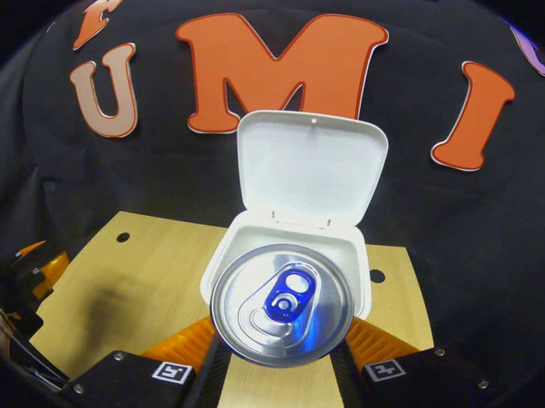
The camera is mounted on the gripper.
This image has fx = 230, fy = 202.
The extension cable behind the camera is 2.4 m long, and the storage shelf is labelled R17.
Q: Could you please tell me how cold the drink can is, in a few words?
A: Can't tell from the photo.
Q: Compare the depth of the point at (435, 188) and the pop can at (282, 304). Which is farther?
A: the point at (435, 188)
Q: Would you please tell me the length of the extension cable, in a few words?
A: 2.4 m
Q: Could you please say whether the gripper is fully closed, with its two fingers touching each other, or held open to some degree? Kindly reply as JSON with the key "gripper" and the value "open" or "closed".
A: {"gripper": "open"}
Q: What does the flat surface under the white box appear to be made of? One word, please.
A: Wood
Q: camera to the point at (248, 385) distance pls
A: 10.6 in
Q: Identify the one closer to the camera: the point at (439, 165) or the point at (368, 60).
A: the point at (368, 60)
